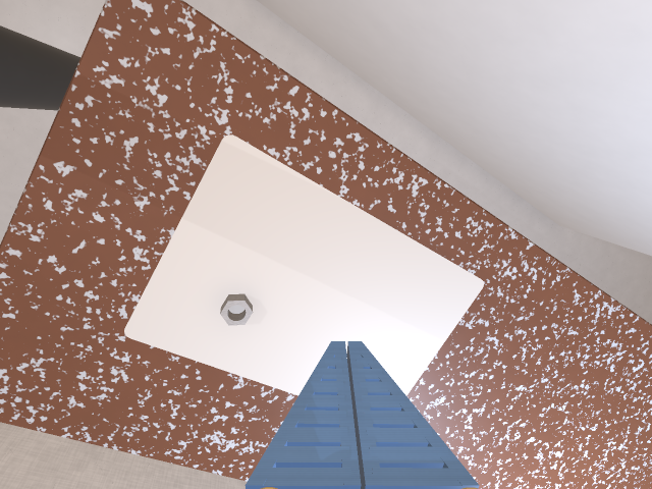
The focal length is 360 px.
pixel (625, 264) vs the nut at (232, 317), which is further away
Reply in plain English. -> Pixel (625, 264).
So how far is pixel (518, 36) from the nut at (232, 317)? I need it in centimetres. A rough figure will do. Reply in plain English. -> I'd say 57 cm.
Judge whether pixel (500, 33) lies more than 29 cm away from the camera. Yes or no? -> yes
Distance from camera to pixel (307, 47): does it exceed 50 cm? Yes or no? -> yes
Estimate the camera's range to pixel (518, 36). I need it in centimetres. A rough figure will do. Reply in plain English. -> 54 cm or so.
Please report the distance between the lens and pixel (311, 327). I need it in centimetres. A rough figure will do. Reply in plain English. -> The camera is 47 cm from pixel (311, 327).
